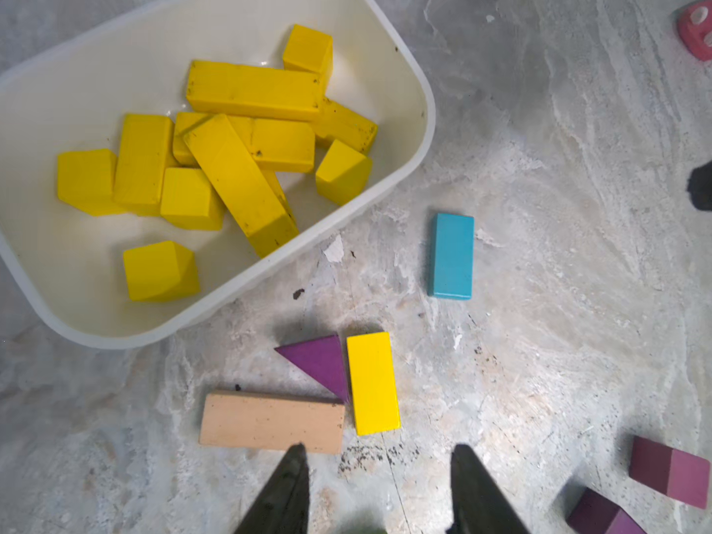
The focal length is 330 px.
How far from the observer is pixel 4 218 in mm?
187

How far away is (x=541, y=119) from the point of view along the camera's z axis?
0.927 feet

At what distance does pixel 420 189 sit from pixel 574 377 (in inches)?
7.19

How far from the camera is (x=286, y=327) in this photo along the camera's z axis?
0.798 feet

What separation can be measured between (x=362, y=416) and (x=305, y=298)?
87mm

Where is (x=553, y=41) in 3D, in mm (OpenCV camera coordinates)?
(185, -196, 297)

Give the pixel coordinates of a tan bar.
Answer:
[272,423]

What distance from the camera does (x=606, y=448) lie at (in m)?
0.238

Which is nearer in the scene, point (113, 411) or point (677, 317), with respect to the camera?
point (113, 411)

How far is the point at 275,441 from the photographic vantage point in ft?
0.711

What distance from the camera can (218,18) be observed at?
8.96 inches

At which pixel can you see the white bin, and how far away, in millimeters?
[65,283], 196 millimeters

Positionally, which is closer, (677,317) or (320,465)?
(320,465)

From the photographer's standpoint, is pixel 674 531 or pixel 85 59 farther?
pixel 674 531

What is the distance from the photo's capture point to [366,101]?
0.271 meters

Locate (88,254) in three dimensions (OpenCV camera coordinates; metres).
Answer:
(-0.173, -0.008, 0.229)

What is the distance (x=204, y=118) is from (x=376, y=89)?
125mm

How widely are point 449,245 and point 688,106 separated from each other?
280mm

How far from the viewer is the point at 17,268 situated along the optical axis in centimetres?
17.7

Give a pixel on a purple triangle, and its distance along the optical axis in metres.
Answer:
[319, 364], 0.211 metres
